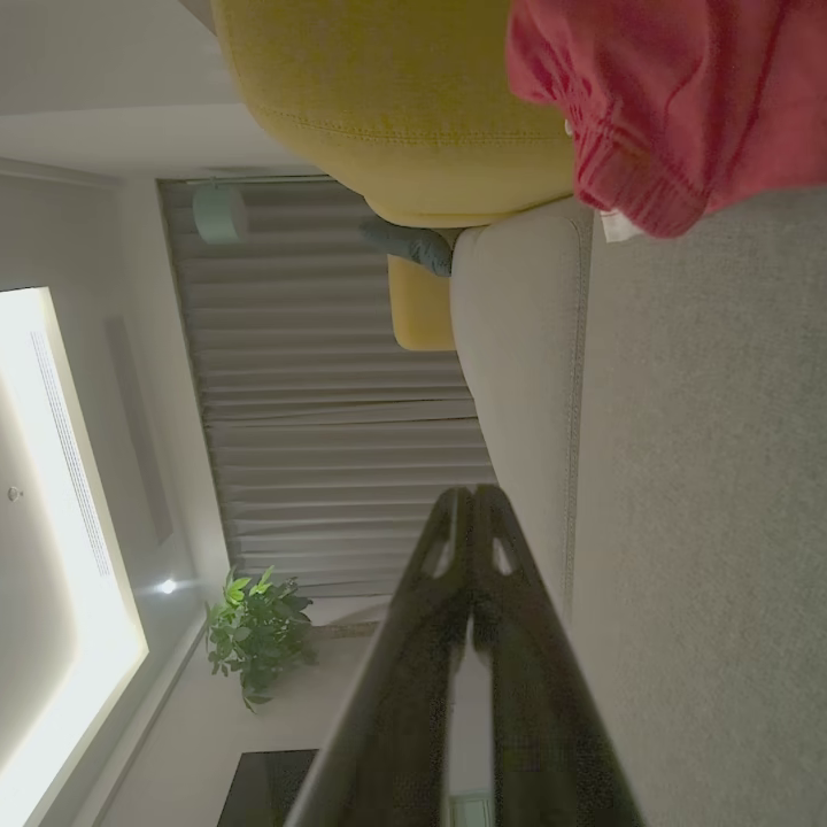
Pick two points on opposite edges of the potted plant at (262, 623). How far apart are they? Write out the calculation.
True size ≈ 70.6 cm
Endpoints: (212, 668), (298, 592)
Size in pixels = √((298 − 212)² + (668 − 592)²) = 115 px
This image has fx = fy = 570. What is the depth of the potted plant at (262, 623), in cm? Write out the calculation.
Distance from the camera = focal length × true size ÷ size in pixels = 570 × 70.6 ÷ 115 = 349.9 cm
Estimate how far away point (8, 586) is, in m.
2.412
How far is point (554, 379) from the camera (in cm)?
65.6
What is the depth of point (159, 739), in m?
3.183
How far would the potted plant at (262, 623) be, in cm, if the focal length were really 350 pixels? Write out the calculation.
Distance from the camera = focal length × true size ÷ size in pixels = 350 × 70.6 ÷ 115 = 214.9 cm
